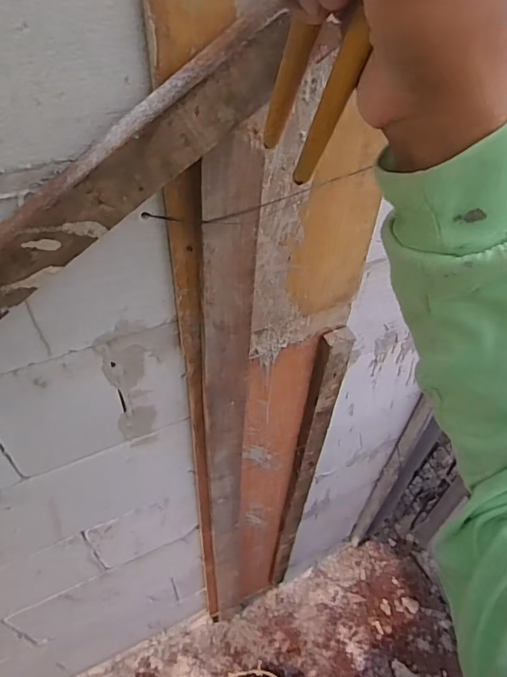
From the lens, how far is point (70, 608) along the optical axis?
92.0 cm

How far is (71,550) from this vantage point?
2.582 ft

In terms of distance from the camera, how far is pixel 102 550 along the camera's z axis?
0.82m

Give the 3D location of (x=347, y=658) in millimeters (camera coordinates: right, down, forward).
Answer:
(269, 913, 1331)

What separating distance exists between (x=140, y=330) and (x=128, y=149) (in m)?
0.22

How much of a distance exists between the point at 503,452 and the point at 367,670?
1.36 metres

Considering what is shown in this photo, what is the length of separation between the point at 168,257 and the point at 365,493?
3.492 ft

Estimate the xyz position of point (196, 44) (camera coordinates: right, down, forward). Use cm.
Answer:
(-4.0, -20.8, 32.9)

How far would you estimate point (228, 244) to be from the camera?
446mm

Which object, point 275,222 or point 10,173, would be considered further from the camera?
point 275,222

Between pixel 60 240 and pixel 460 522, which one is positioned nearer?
pixel 460 522

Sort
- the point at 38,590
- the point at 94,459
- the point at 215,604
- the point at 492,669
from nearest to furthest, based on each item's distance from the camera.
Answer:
1. the point at 492,669
2. the point at 94,459
3. the point at 38,590
4. the point at 215,604

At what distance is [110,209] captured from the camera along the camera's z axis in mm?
351

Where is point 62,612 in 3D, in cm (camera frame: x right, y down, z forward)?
(-37.7, 53.8, 91.8)

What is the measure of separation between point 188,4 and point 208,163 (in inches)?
4.15

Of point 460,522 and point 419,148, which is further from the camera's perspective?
point 460,522

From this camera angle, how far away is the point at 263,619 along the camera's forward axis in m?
1.39

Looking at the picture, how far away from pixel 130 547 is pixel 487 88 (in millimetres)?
898

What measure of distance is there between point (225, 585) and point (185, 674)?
1.101ft

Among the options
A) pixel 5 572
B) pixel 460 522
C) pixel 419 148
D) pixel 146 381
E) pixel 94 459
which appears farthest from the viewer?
pixel 5 572

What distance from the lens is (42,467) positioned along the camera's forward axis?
0.60 meters

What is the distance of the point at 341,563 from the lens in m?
1.53

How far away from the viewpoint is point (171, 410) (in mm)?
635
